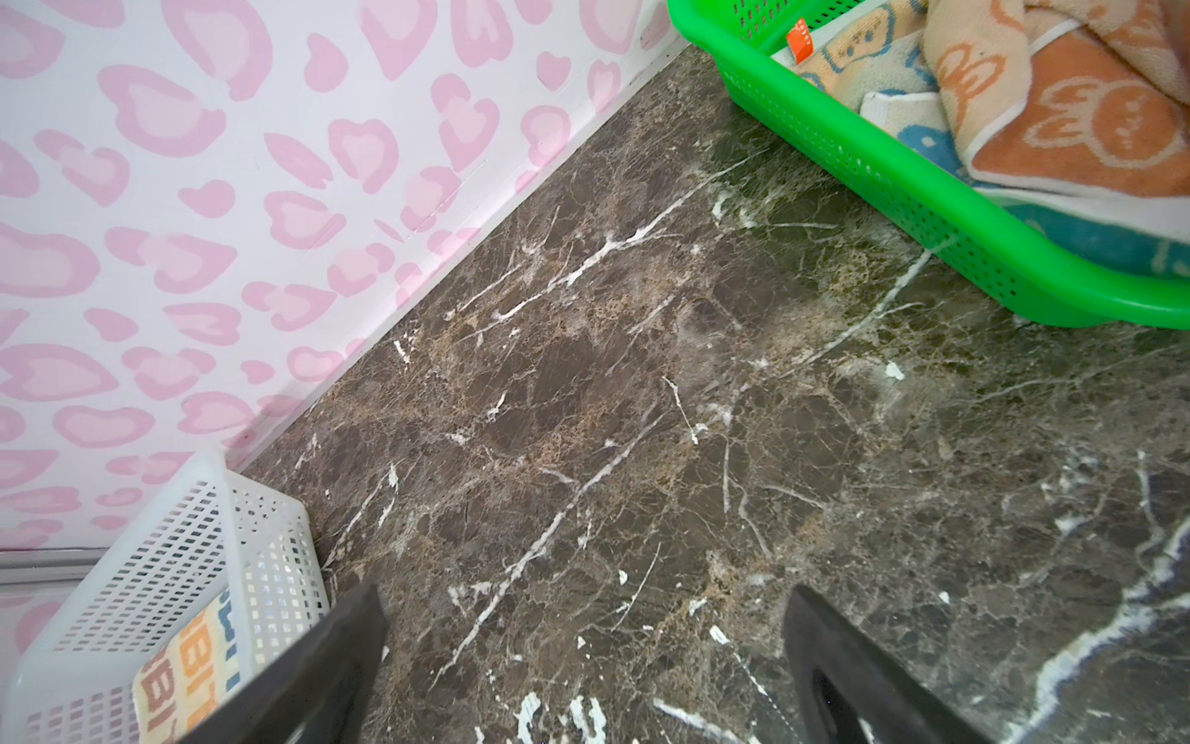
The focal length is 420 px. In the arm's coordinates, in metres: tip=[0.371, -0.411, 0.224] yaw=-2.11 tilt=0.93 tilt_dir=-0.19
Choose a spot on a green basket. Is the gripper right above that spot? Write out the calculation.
Green basket: pixel (1039, 280)
Spot straight below the gripper: (709, 573)
Error right in the image: about 0.157 m
Error up in the image: about 0.106 m
Image right, in the arm's axes = (cos(yaw), sin(yaw)) = (cos(-2.11), sin(-2.11)) = (-0.513, -0.858)
Image up, in the arm's axes = (-sin(yaw), cos(yaw)) = (0.858, -0.513)
Move = error right * image right + error up * image up = 0.157 * (-0.513, -0.858) + 0.106 * (0.858, -0.513) = (0.010, -0.189) m
New position = tip + move = (0.371, -0.411) + (0.010, -0.189) = (0.381, -0.600) m
Distance to move = sqrt(0.010^2 + (-0.189)^2) = 0.189 m
Lined up (within 0.02 m)? 0.189 >= 0.02, so no
